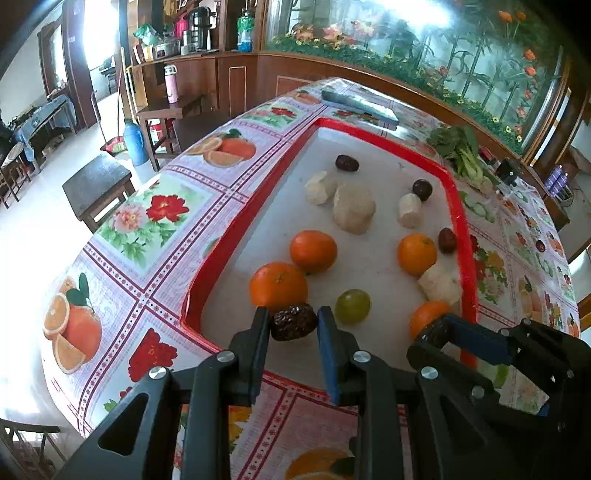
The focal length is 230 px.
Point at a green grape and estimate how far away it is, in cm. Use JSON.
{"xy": [351, 309], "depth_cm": 13.7}
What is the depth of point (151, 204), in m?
0.181
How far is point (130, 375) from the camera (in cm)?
10.8
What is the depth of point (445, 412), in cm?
4.7
